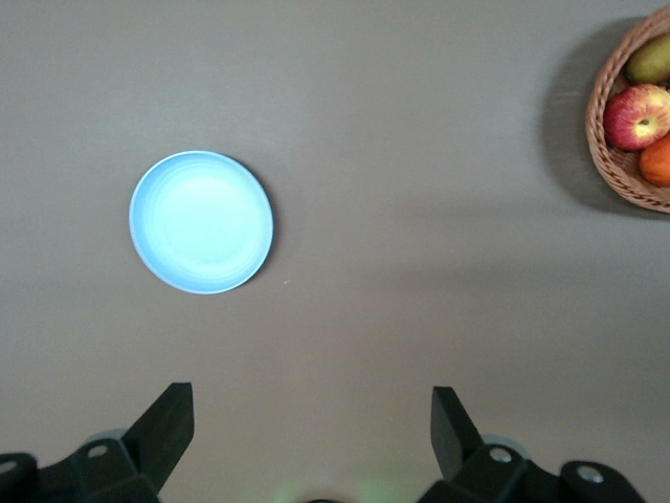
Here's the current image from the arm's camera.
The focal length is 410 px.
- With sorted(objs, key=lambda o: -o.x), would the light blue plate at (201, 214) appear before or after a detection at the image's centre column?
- after
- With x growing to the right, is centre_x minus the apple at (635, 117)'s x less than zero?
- yes
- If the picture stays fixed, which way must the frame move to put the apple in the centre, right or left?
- right
